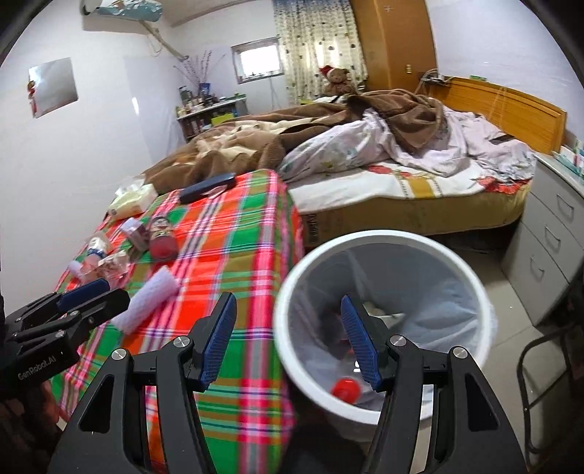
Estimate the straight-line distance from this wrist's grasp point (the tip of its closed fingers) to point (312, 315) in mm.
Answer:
176

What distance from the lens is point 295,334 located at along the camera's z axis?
22.9 cm

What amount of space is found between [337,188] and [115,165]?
1.593 m

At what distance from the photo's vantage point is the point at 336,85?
2.051 metres

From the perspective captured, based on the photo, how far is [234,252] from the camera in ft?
1.050

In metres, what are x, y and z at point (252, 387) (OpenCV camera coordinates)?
(-0.030, 0.131, 0.170)

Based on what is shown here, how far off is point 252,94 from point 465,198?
101.26 inches

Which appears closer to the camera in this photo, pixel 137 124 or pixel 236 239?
pixel 236 239

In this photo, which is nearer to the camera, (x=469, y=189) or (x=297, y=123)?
(x=469, y=189)

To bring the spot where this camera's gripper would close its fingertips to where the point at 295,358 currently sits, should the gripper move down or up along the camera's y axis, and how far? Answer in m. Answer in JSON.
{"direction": "down", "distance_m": 0.067}

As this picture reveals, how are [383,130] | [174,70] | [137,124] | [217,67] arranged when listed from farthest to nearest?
[217,67], [174,70], [137,124], [383,130]

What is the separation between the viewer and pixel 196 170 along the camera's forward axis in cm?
67.6

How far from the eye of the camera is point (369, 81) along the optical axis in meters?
1.884

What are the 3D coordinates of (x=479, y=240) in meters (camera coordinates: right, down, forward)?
(0.970, -0.004, 0.818)

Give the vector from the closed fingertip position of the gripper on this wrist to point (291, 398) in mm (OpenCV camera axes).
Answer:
(4, 113, 48)

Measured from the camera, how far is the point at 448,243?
2.881 ft

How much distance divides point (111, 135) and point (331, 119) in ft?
5.093

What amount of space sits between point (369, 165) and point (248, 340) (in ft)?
2.452

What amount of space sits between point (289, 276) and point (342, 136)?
603 millimetres

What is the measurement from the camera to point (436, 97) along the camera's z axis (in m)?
1.316

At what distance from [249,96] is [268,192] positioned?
8.206 feet

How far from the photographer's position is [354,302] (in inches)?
4.06

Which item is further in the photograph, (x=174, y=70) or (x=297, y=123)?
(x=174, y=70)

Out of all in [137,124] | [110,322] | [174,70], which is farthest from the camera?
[174,70]

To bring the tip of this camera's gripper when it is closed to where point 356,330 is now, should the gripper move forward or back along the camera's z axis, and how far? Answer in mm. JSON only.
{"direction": "back", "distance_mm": 39}

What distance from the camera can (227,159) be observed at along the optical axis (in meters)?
0.712

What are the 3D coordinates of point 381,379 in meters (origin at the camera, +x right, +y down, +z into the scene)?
(0.032, 0.047, 0.060)
